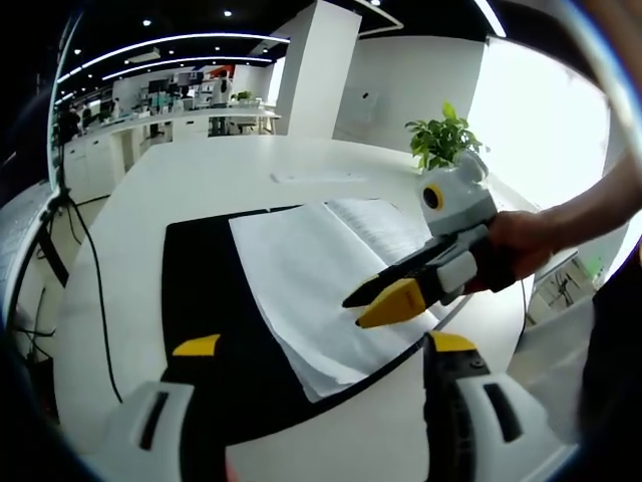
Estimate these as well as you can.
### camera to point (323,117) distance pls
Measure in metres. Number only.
2.629

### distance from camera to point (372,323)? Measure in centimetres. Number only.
15.3

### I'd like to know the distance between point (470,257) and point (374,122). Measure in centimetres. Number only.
325.3

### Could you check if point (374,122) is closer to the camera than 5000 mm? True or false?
True

